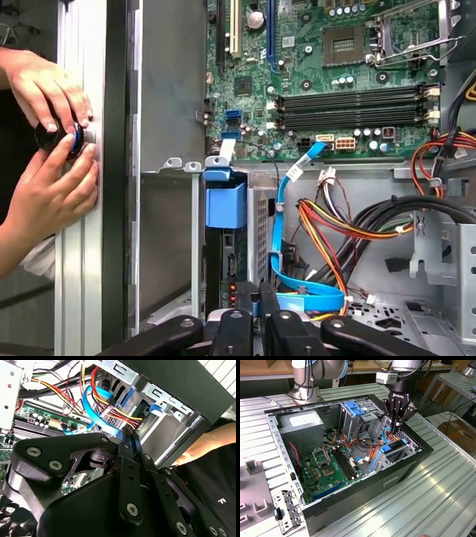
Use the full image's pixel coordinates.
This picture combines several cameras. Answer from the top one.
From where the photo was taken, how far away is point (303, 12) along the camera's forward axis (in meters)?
0.319

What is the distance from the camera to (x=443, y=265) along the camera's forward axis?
0.772 ft

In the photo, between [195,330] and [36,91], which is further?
[36,91]

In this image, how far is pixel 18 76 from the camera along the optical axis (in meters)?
0.385

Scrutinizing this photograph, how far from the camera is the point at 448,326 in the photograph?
25.2 cm

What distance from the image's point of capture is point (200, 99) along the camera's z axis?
1.148 ft

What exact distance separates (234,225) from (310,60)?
0.216m

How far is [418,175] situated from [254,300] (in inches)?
8.59

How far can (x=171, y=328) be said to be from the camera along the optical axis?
0.100m

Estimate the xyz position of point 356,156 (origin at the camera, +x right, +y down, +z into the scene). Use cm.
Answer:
(12.1, -2.6, 29.9)

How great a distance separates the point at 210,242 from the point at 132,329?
8.3 centimetres

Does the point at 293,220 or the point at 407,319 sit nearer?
the point at 407,319

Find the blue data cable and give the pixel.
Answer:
(277, 244)

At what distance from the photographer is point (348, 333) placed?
100mm

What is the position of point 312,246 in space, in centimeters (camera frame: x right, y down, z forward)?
(8.3, 7.2, 32.5)

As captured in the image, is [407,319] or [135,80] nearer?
[135,80]

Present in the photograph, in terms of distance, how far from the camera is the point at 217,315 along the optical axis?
11.7cm

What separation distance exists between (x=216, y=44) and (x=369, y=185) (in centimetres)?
23.4
